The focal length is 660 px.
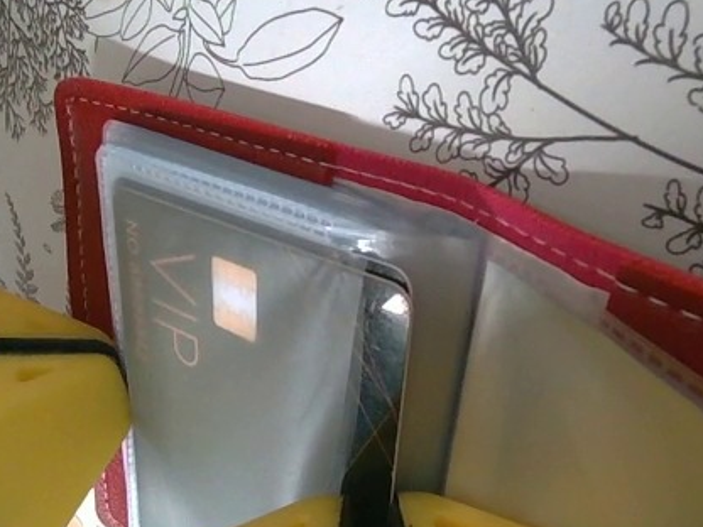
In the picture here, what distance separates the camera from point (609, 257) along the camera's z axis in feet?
0.23

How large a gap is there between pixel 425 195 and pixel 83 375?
6.7 centimetres

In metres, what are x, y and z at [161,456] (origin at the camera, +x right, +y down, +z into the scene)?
(-0.036, 0.037, 0.126)

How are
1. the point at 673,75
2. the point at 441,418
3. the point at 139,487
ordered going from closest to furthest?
the point at 673,75, the point at 441,418, the point at 139,487

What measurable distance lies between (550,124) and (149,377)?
0.277ft

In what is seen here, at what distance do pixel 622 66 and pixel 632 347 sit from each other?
0.095 ft

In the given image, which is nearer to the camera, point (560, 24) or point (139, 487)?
point (560, 24)

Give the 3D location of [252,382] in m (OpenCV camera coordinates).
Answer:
(-0.015, 0.019, 0.103)

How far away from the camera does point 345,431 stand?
3.66 inches

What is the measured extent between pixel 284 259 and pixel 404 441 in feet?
0.10

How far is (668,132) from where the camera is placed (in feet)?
0.22

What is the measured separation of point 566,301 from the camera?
7.2cm

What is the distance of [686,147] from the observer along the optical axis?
6.5cm

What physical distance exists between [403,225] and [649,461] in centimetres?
3.9

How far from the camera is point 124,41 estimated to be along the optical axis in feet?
0.38

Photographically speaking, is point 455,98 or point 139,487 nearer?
point 455,98

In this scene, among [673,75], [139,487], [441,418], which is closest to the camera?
[673,75]

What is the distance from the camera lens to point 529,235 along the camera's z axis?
0.07 m

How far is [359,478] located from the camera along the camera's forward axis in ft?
0.31

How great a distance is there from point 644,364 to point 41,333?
10.0 cm

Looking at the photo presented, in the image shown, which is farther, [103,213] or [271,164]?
[103,213]

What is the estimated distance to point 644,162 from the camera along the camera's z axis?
6.8 cm

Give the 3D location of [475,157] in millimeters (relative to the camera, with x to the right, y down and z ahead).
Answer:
(15, -13, 80)
